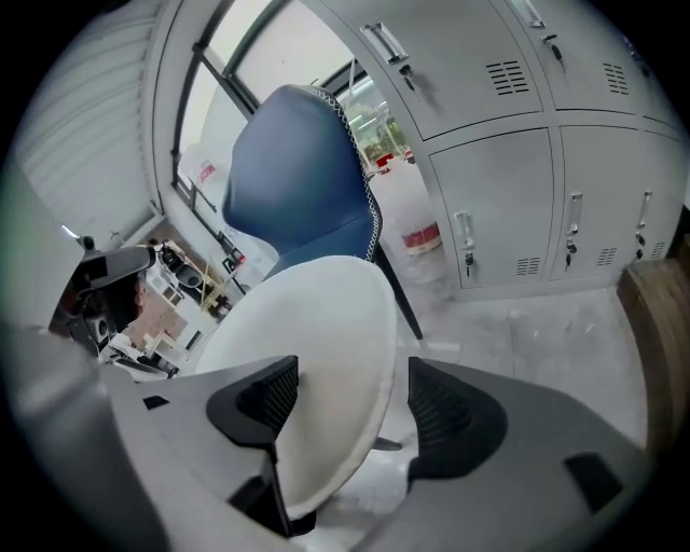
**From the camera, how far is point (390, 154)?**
48.2 centimeters

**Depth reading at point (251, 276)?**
129.1 centimeters

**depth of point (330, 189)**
31.9 centimeters

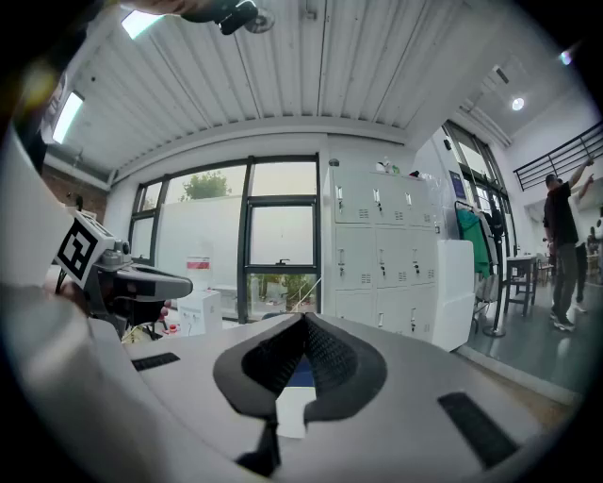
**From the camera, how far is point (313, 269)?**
167.6 centimeters

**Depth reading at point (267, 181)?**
190.6 centimeters

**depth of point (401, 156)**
162.1 centimeters

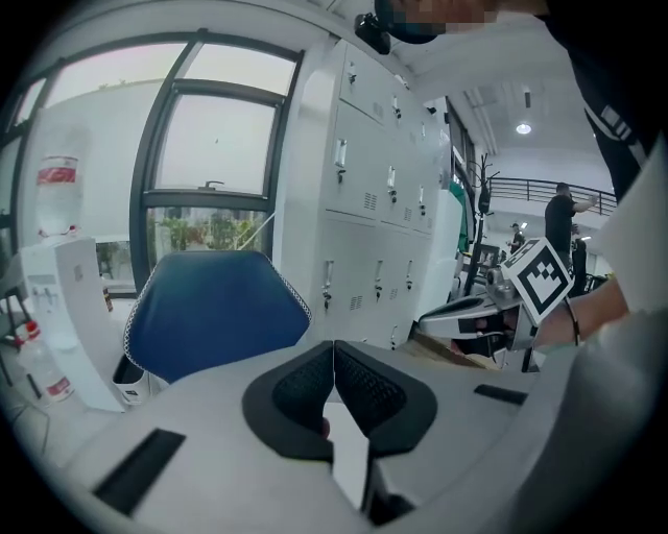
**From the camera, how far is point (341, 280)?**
64.6 centimeters

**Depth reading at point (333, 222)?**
56.3 centimeters

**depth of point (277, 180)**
105.2 centimeters

